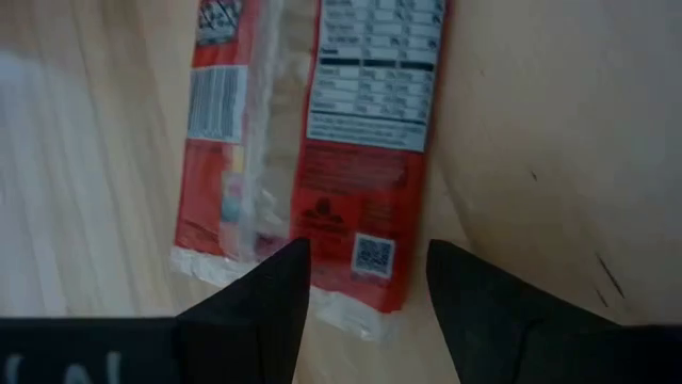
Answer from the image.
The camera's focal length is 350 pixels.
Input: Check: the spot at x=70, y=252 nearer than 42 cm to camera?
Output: yes
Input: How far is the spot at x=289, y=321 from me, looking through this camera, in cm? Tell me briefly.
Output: Somewhere near 7.7 cm.
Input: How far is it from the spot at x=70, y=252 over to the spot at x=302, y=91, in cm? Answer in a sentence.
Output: That's roughly 18.2 cm.
